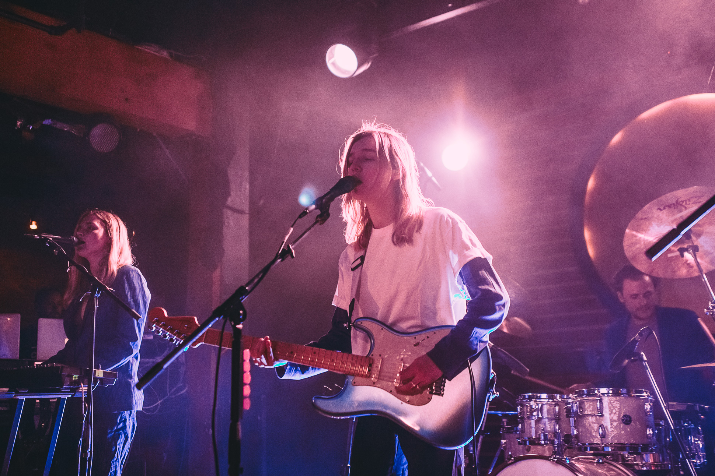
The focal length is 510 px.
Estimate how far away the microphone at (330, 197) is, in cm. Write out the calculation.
Edge pixels: (299, 217), (350, 175)
Actual span parallel to the image plane: about 31.1 cm
Span in pixels = sqrt((350 - 299)^2 + (217 - 175)^2) = 66 px
Distance from the camera = focal length * actual span / span in pixels = 510 * 31.1 / 66 = 240.3 cm
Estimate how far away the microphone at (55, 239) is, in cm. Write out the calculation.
Edge pixels: (24, 234), (79, 242)
Actual span parallel to the image plane: about 38.4 cm
Span in pixels = sqrt((79 - 24)^2 + (242 - 234)^2) = 56 px
Distance from the camera = focal length * actual span / span in pixels = 510 * 38.4 / 56 = 349.7 cm
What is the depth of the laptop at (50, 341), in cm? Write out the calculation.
Edge pixels: (45, 318), (45, 360)
Actual span parallel to the image plane: about 33.3 cm
Span in pixels = 360 - 318 = 42 px
Distance from the camera = focal length * actual span / span in pixels = 510 * 33.3 / 42 = 404.4 cm
